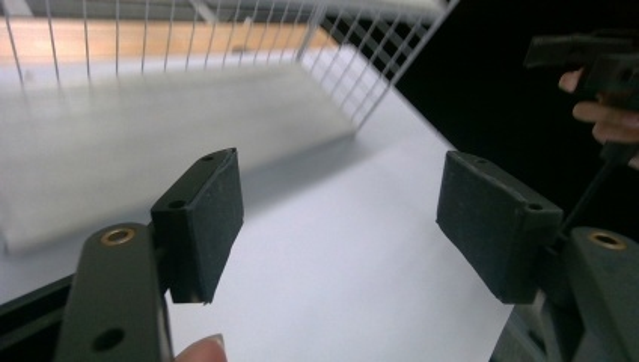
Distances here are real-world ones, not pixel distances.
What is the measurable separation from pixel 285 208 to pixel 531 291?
0.281 m

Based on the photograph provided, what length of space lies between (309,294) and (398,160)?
0.275m

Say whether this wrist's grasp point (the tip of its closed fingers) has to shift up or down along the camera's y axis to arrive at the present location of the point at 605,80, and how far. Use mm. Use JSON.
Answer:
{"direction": "up", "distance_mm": 68}

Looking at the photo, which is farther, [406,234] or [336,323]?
[406,234]

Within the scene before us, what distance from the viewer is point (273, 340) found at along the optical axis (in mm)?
260

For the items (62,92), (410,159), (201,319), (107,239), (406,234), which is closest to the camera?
(107,239)

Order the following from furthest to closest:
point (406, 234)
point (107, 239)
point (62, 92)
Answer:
point (406, 234), point (62, 92), point (107, 239)

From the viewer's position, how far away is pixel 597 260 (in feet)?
0.205

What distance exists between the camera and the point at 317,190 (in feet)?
1.260

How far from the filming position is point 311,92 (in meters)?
0.477

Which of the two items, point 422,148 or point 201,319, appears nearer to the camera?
point 201,319

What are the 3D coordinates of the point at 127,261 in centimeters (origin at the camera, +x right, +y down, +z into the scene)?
(-3.7, 1.5, 6.2)

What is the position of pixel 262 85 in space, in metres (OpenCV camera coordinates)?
(-0.075, -0.128, 0.435)

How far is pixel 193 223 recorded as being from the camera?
74 mm

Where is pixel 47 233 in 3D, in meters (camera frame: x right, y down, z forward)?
(-0.188, 0.036, 0.224)

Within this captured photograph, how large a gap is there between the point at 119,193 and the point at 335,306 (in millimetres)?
209

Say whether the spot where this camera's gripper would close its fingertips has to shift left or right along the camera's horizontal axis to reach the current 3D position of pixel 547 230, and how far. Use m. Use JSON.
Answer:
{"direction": "right", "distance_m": 0.048}

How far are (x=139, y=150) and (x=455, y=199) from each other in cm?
28.3

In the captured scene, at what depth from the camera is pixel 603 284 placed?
0.057 m

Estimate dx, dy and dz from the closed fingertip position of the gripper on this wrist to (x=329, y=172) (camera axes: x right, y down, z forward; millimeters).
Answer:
(7, -6, 306)

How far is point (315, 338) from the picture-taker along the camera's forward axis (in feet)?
0.909

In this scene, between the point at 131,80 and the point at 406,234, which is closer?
the point at 131,80

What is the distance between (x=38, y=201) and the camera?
0.232m

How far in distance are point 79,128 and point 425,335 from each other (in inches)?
14.82

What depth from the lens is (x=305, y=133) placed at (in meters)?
0.414

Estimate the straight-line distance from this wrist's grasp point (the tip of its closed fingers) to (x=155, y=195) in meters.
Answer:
0.220

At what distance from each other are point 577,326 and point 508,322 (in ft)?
1.411
